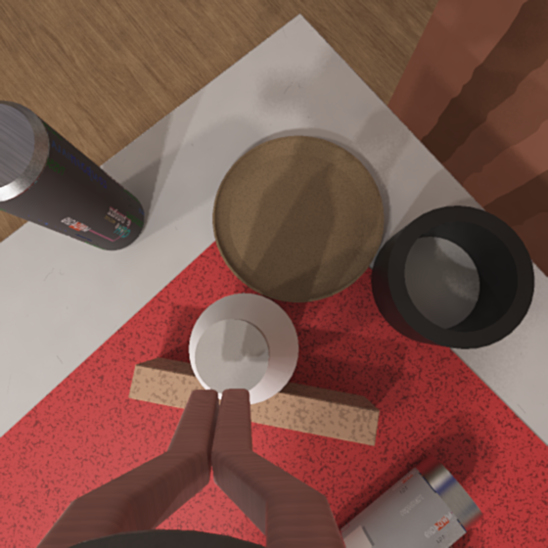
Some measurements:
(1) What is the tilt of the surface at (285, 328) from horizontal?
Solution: 62°
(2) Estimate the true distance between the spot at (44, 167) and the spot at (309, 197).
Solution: 0.19 meters
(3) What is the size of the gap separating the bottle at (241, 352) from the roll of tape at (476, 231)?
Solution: 0.07 meters
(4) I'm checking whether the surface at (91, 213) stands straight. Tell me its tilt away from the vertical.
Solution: 0°
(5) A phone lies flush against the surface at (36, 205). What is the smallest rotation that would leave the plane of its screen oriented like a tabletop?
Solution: 90°
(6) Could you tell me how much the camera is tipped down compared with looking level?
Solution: 83°
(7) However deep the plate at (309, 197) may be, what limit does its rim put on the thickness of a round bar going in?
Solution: 0.14 meters
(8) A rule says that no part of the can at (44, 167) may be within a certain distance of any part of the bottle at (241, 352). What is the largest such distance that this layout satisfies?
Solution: 0.10 meters
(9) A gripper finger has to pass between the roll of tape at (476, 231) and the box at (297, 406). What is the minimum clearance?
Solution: 0.06 meters
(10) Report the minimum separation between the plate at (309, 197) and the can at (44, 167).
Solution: 0.06 meters
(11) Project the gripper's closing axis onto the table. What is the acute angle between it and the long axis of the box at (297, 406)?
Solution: 11°
